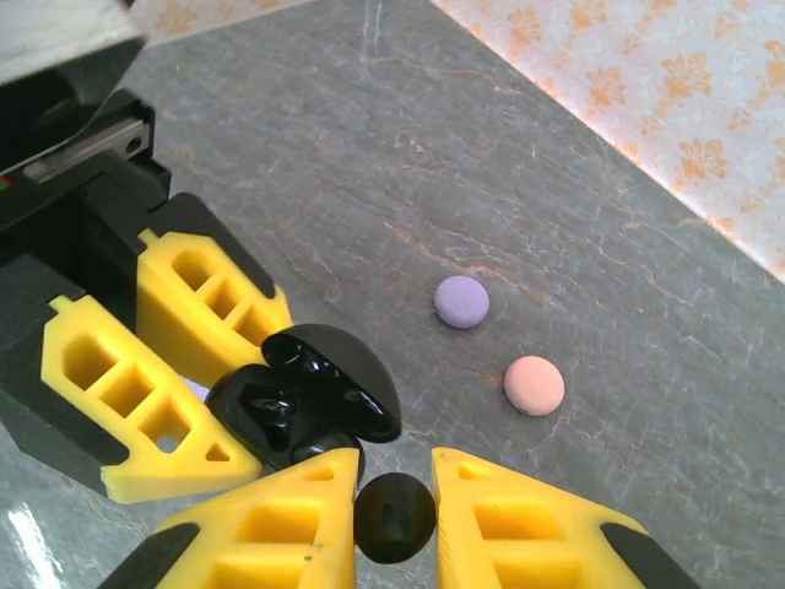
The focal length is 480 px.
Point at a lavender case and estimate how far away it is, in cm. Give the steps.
Pixel: (463, 301)
Endpoints: (441, 281), (481, 321)
Span in the image = √((481 − 441)² + (321 − 281)²) = 57 px
True span ≈ 5.0 cm
Depth = focal length × true span ÷ span in the image = 480 × 5.0 ÷ 57 = 42.1 cm
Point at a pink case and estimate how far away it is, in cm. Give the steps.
Pixel: (534, 384)
Endpoints: (512, 363), (556, 408)
Span in the image = √((556 − 512)² + (408 − 363)²) = 63 px
True span ≈ 4.9 cm
Depth = focal length × true span ÷ span in the image = 480 × 4.9 ÷ 63 = 37.3 cm
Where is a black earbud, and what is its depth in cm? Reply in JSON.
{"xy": [395, 519], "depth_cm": 8.3}
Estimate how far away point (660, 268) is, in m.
0.500
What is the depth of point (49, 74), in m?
0.069
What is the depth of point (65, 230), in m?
0.123
